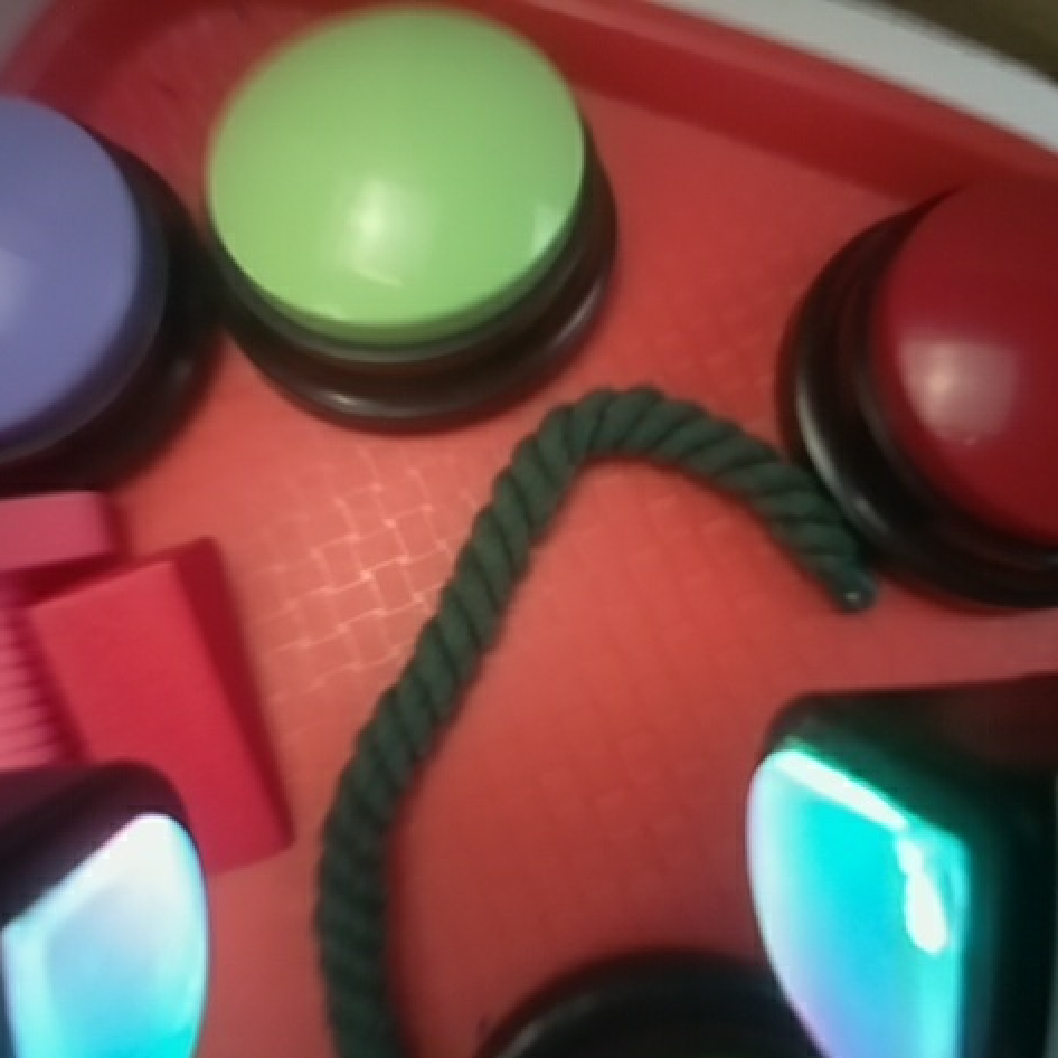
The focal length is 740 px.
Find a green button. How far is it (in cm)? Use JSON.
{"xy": [399, 157], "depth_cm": 12.8}
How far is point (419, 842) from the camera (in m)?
0.141
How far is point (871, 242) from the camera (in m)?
0.141
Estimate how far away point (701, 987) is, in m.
0.124
